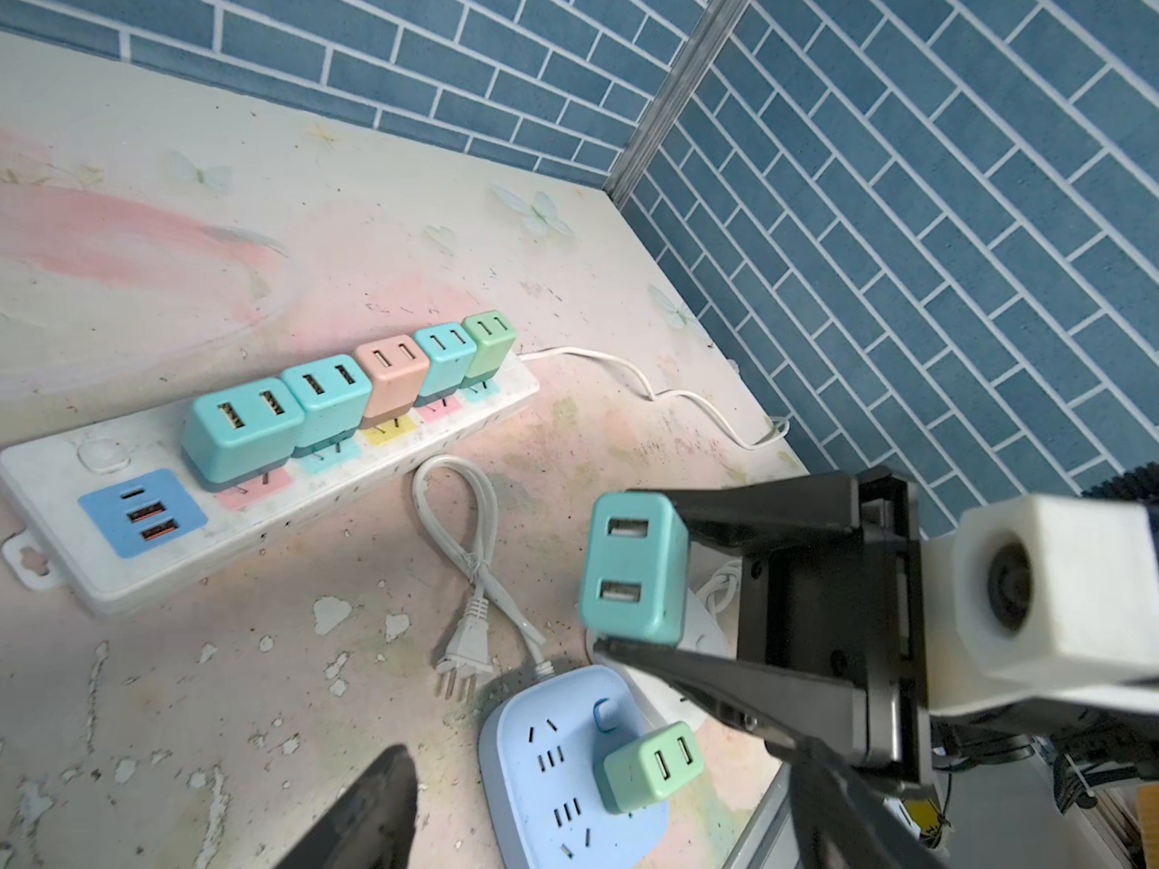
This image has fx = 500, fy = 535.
> quick check: the teal plug seen at column 631, row 556 or the white power strip seen at column 58, row 480 closer to cam?
The teal plug.
> What's the end-to-end length of the green plug seen at column 651, row 771?
Approx. 5.8 centimeters.
> How wide does the hand have to open to take the teal plug seen at column 631, row 556?
Approx. 3.1 centimeters.
> Let me check the distance from the blue socket block seen at column 538, row 782 to the white power strip seen at column 58, row 480.
Approx. 25.8 centimeters.
